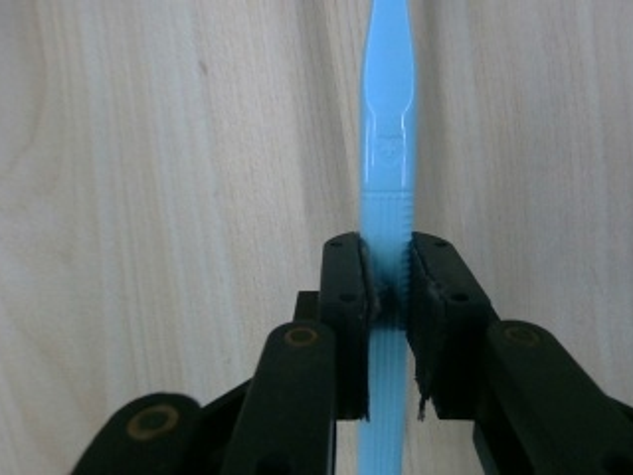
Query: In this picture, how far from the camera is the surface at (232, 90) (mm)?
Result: The camera is 135 mm from the surface at (232, 90).
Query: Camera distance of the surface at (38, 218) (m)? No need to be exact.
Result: Roughly 0.15 m from the viewpoint.
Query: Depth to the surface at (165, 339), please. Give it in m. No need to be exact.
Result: Roughly 0.14 m from the viewpoint.
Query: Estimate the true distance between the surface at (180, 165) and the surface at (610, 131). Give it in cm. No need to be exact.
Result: Somewhere around 13 cm.
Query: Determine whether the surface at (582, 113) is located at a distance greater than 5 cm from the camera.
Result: Yes.
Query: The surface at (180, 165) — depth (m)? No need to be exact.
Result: Roughly 0.14 m.
